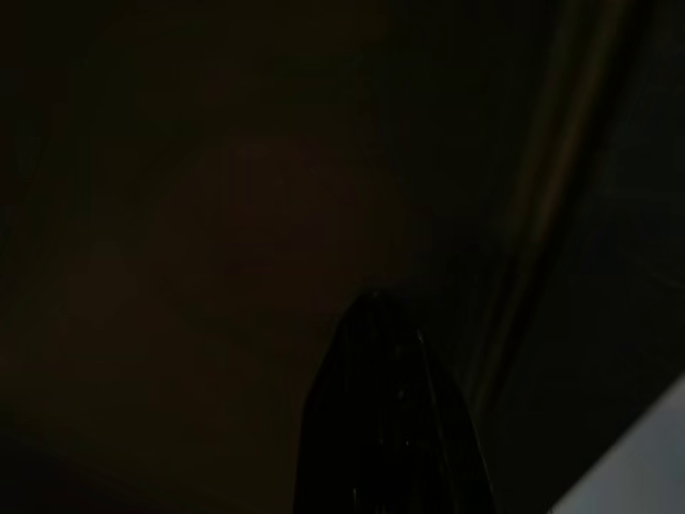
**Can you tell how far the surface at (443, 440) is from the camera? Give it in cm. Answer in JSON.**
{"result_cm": 6.8}

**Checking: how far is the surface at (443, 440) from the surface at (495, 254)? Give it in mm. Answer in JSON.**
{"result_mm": 44}

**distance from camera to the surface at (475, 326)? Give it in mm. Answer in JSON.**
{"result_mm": 104}

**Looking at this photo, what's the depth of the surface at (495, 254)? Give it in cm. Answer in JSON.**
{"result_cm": 9.5}

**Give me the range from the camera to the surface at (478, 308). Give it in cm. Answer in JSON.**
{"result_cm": 10.2}

